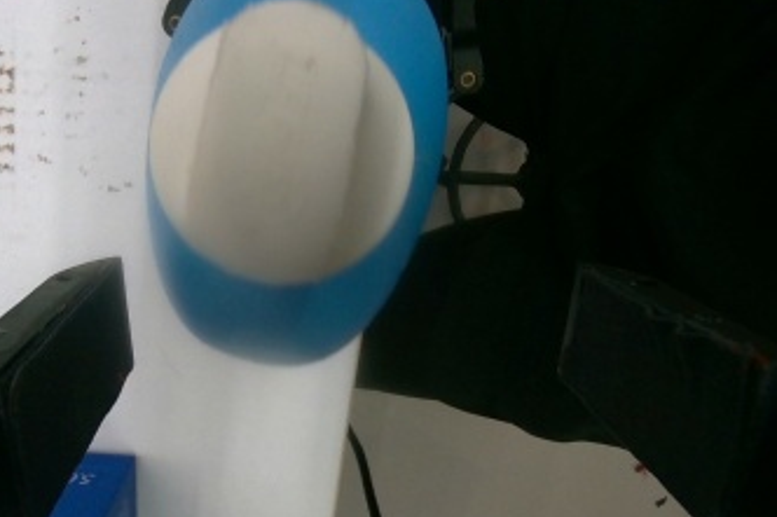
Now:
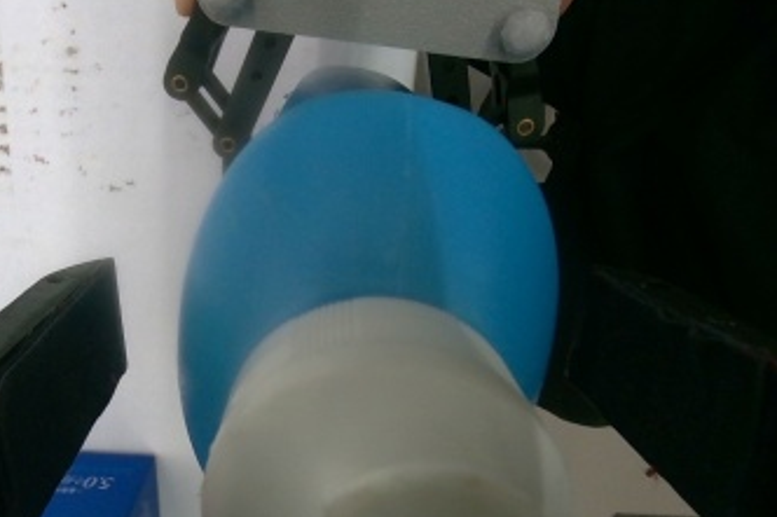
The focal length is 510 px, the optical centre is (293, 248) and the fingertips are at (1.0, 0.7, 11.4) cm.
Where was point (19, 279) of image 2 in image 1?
[14, 274]
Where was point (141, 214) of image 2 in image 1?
[137, 214]
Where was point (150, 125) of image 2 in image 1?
[149, 131]
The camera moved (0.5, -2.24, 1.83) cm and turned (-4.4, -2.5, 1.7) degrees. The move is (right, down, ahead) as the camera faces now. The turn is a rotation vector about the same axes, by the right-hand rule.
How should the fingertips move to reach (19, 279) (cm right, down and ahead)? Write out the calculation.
Same point in image 1: (14, 274)
Lens distortion: small
With the camera's turn undone = (14, 274) rotated by (4.4, 2.5, -1.7) degrees = (43, 242)
Shift in y = 242 - 279 = -37 px
Pixels from centre = 242 - 248 = -6 px
Depth = (focal length * move down - pixels from centre * move ahead) / shift = (510 * (-2.24) - (-6) * 1.83) / (-37) = (-1142.4 - (-10.98)) / (-37) = -1131.42 / (-37) = 30.6 cm
Right of the camera = (x - centre x) * depth / focal length = (19 - 293) * 30.6 / 510 = -16.4 cm
Down from the camera = (y - centre y) * depth / focal length = (279 - 248) * 30.6 / 510 = 1.9 cm
From the fingertips = (right, down, depth) - fingertips = (-16.4, 1.9, 30.6) - (1.0, 0.7, 11.4) = (-17.4, 1.2, 19.2) cm
Between the fingers? no
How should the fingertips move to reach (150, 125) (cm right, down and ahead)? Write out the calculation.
Same point in image 1: (149, 131)
Lens distortion: small
With the camera's turn undone = (149, 131) rotated by (4.4, 2.5, -1.7) degrees = (166, 95)
Shift in y = 95 - 125 = -30 px
Pixels from centre = 95 - 248 = -153 px
Depth = (focal length * move down - pixels from centre * move ahead) / shift = (510 * (-2.24) - (-153) * 1.83) / (-30) = (-1142.4 - (-279.99)) / (-30) = -862.41 / (-30) = 28.7 cm
Right of the camera = (x - centre x) * depth / focal length = (150 - 293) * 28.7 / 510 = -8.0 cm
Down from the camera = (y - centre y) * depth / focal length = (125 - 248) * 28.7 / 510 = -6.9 cm
From the fingertips = (right, down, depth) - fingertips = (-8.0, -6.9, 28.7) - (1.0, 0.7, 11.4) = (-9.0, -7.6, 17.3) cm
Between the fingers? no
